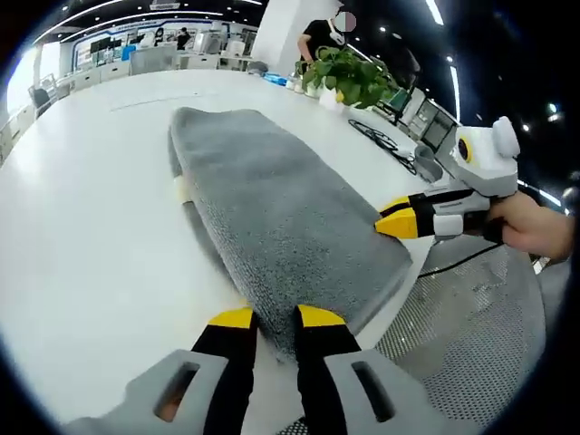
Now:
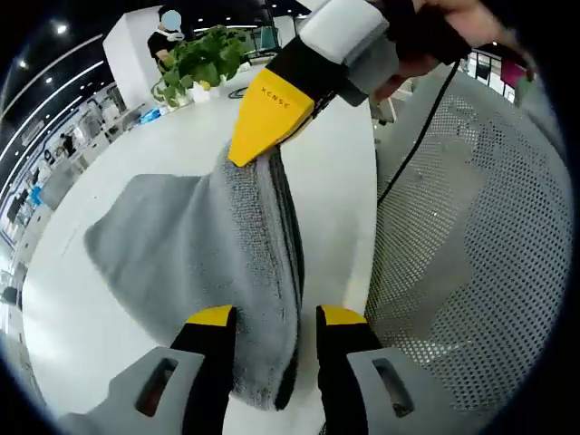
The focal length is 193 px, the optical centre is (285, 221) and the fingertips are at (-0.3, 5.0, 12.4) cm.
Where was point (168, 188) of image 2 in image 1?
[293, 145]
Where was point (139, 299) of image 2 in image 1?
[212, 199]
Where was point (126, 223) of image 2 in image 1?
[235, 134]
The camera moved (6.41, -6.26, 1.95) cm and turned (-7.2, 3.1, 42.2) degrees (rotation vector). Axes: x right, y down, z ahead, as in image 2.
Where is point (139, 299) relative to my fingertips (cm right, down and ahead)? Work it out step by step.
In image 1: (212, 199)
Lens distortion: too large to triangulate
Depth ≈ 13.6 cm
Right of the camera ≈ -14.2 cm
Down from the camera ≈ 7.6 cm
Offset = (right, down, depth) - fingertips = (-14.2, 7.6, 13.6) - (-0.3, 5.0, 12.4) = (-13.9, 2.6, 1.2) cm
Would closing now pinch that exact spot? no
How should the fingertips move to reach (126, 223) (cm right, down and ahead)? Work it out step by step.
In image 1: (235, 134)
Lens distortion: too large to triangulate
Depth ≈ 20.0 cm
Right of the camera ≈ -22.0 cm
Down from the camera ≈ 0.3 cm
Offset = (right, down, depth) - fingertips = (-22.0, 0.3, 20.0) - (-0.3, 5.0, 12.4) = (-21.7, -4.7, 7.6) cm
Would closing now pinch that exact spot? no
